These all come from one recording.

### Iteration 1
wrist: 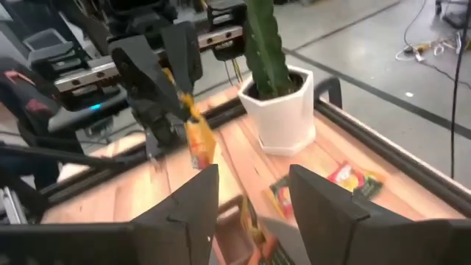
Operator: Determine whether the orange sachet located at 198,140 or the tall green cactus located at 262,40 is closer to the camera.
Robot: the orange sachet
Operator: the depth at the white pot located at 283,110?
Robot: 0.421 metres
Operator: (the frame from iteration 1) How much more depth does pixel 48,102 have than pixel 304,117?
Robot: 1.252 metres
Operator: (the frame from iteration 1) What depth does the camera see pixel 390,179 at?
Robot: 0.385 metres

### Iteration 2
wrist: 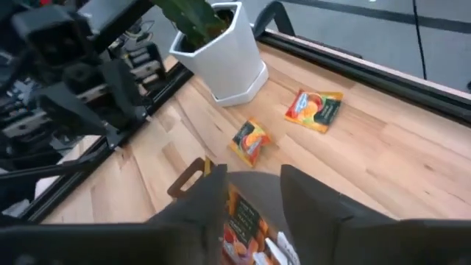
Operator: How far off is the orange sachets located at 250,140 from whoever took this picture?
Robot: 0.390 metres

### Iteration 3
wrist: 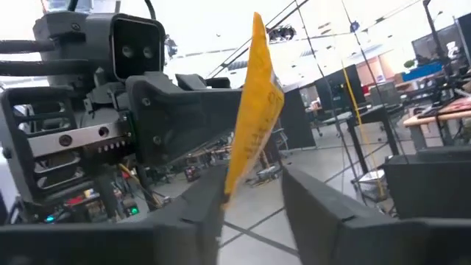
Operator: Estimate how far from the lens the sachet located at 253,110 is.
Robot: 0.097 metres
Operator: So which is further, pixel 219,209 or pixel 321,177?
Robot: pixel 321,177
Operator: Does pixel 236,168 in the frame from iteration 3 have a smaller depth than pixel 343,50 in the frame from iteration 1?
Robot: yes

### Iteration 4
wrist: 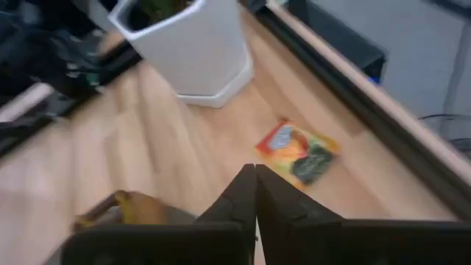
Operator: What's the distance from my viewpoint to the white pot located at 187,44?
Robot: 0.245 metres
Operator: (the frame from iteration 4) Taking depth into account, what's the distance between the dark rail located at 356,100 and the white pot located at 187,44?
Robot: 0.187 metres
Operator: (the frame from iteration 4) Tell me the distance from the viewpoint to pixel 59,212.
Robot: 0.363 metres

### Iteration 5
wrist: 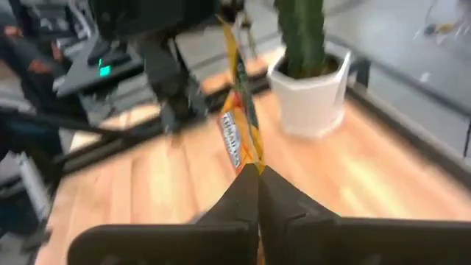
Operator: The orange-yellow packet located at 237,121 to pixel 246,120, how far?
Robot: 0.009 metres
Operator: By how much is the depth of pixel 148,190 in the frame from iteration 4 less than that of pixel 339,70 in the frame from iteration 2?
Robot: 0.062 metres
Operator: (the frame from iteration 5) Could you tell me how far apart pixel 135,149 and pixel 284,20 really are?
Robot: 0.463 metres

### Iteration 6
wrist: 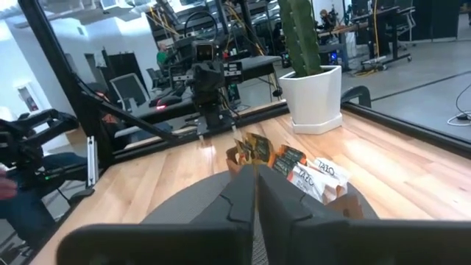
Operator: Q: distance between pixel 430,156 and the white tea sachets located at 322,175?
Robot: 0.244 metres
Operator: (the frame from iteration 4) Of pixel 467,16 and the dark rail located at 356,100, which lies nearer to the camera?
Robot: the dark rail located at 356,100
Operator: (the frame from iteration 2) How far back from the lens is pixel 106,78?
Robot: 0.248 metres
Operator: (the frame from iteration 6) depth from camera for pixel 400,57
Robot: 4.330 metres
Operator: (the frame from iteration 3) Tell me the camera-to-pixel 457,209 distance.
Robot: 1.703 metres
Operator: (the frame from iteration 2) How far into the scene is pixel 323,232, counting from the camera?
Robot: 0.068 metres
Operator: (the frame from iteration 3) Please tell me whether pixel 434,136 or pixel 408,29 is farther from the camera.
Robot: pixel 408,29
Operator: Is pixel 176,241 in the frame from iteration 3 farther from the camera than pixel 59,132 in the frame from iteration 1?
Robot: no
